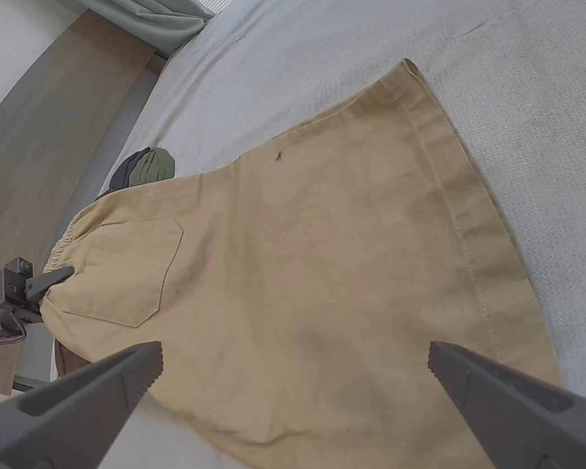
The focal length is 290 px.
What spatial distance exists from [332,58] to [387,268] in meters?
0.24

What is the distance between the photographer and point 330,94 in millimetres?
251

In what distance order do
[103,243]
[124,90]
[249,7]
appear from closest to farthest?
[103,243]
[249,7]
[124,90]

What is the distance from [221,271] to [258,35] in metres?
0.47

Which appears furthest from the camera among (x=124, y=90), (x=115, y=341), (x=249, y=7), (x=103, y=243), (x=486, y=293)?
(x=124, y=90)

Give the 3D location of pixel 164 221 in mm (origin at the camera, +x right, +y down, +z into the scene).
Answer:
(-142, -12, 302)

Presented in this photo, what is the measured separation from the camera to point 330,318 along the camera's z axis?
6.74 inches

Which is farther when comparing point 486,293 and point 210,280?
point 210,280

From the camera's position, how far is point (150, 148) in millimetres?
552

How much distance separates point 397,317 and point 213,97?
0.48 meters

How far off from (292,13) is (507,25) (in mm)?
388

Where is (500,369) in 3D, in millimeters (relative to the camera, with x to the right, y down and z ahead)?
(56, 38, 65)

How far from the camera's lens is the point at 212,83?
20.38 inches

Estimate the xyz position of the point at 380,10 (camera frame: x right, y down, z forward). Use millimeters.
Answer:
(97, -242, 250)

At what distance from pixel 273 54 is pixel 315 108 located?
7.86 inches

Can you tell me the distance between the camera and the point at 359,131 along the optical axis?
20.6 cm

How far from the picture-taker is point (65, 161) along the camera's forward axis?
32.11 inches

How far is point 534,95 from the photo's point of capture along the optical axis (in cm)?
12.5

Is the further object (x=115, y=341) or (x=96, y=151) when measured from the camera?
(x=96, y=151)

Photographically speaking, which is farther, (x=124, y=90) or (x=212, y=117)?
(x=124, y=90)

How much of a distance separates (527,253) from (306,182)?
0.16 metres

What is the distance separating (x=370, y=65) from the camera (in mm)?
228

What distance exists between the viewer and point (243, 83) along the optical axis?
1.346 ft
